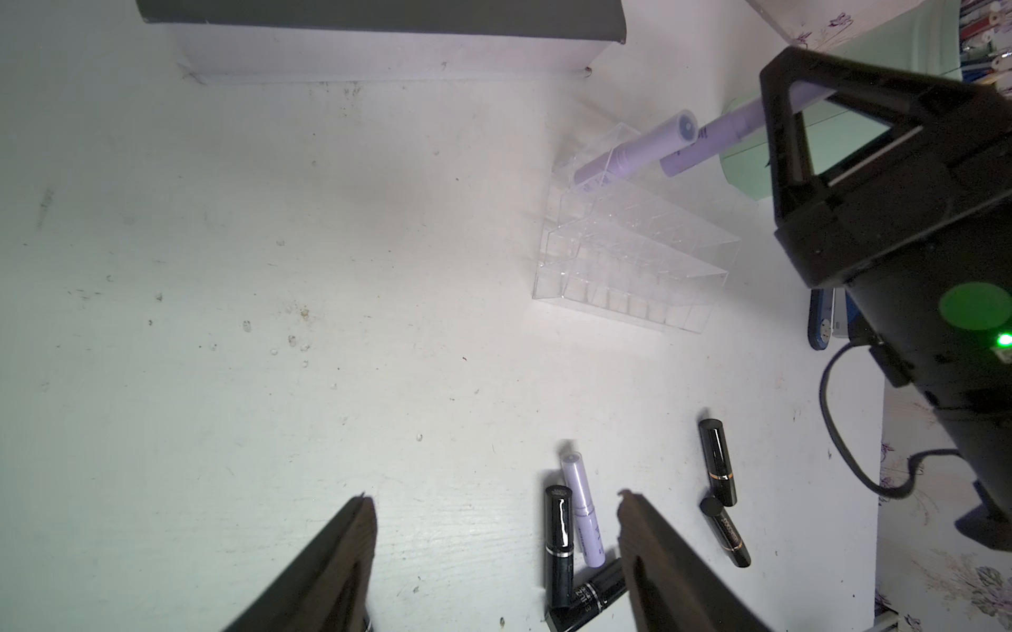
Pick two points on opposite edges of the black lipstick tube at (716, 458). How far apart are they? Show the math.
Real size ~ 8.3 cm
Edge pixels: (709, 419), (726, 506)
Size in pixels = sqrt((726 - 709)**2 + (506 - 419)**2) = 89 px
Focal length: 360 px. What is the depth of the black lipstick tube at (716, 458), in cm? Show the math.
Distance from the camera = focal length * real size / size in pixels = 360 * 8.3 / 89 = 33.6 cm
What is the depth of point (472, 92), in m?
0.245
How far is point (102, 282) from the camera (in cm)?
16.2
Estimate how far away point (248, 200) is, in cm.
18.7
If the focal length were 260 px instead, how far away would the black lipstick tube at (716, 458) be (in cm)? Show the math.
Distance from the camera = focal length * real size / size in pixels = 260 * 8.3 / 89 = 24.2 cm
